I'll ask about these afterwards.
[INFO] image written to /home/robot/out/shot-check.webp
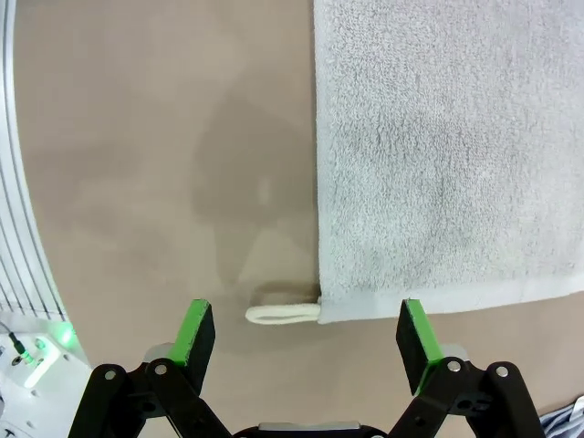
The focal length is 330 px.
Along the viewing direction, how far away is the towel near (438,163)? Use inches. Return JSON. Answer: {"answer_in": 5.4}
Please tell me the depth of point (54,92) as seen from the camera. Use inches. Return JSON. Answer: {"answer_in": 4.9}
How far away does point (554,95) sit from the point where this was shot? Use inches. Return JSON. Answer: {"answer_in": 4.7}
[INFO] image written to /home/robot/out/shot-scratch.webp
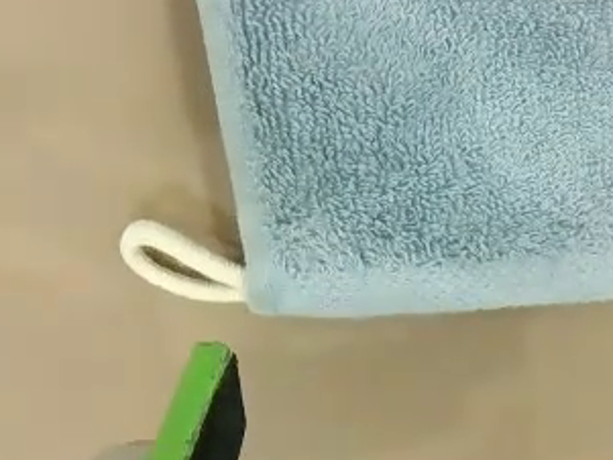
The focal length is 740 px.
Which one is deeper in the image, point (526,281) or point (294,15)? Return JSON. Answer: {"answer": "point (526,281)"}
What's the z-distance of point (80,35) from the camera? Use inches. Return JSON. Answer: {"answer_in": 6.0}
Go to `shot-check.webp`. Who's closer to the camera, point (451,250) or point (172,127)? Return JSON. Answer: {"answer": "point (172,127)"}
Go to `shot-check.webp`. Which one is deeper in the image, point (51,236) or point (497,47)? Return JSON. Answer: {"answer": "point (51,236)"}
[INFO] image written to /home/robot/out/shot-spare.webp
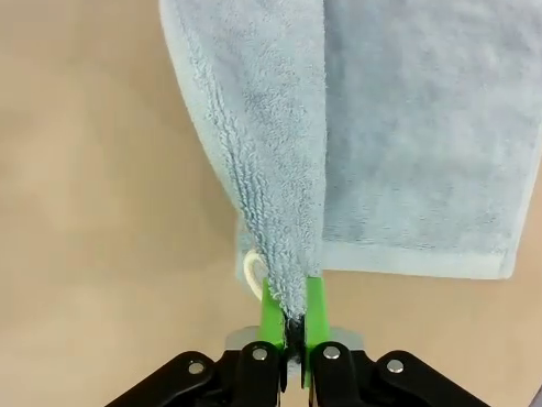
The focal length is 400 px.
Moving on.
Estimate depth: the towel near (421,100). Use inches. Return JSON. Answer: {"answer_in": 8.8}
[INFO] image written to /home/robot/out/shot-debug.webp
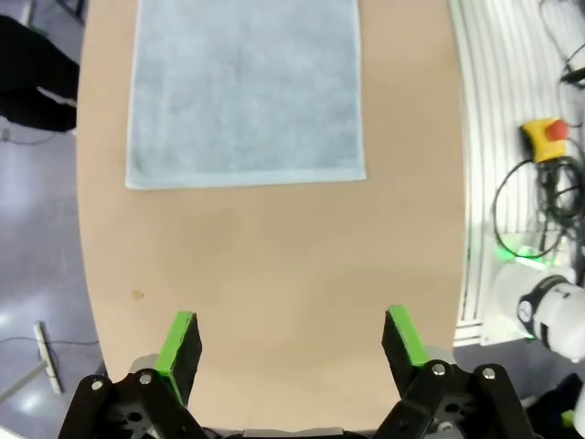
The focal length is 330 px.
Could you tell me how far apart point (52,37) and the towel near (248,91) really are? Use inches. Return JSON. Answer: {"answer_in": 67.8}
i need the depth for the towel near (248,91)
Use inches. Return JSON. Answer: {"answer_in": 16.7}
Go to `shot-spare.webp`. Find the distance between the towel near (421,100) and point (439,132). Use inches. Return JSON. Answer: {"answer_in": 0.9}
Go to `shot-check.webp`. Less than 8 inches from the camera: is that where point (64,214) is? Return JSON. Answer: {"answer": true}
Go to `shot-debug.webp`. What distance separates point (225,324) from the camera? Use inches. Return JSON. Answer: {"answer_in": 18.5}
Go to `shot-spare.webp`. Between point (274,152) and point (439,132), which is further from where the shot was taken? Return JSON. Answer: {"answer": "point (439,132)"}
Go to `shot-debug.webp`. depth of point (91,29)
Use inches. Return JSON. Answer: {"answer_in": 16.3}
